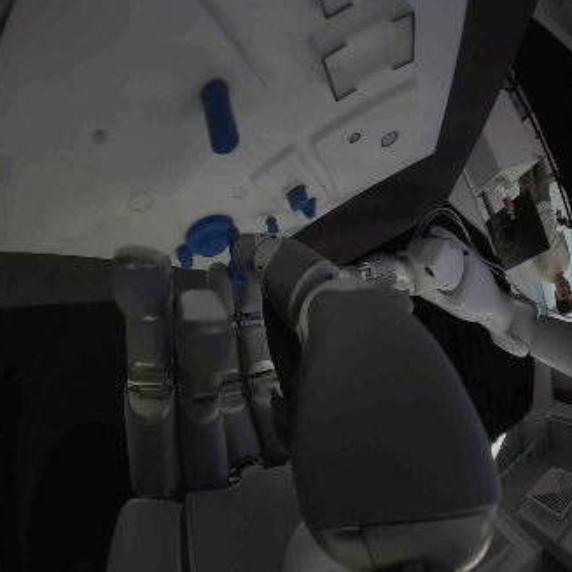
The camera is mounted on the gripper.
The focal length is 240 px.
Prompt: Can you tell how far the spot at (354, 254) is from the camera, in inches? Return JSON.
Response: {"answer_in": 26.0}

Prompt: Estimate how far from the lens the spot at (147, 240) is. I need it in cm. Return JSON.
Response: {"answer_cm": 23.5}

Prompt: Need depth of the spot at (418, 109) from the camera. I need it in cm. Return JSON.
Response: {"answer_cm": 20.8}

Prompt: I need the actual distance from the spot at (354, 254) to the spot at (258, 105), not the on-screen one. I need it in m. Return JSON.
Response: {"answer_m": 0.556}

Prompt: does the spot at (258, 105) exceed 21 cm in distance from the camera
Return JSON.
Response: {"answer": false}

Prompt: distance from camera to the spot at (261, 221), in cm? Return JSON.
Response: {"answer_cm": 30.7}

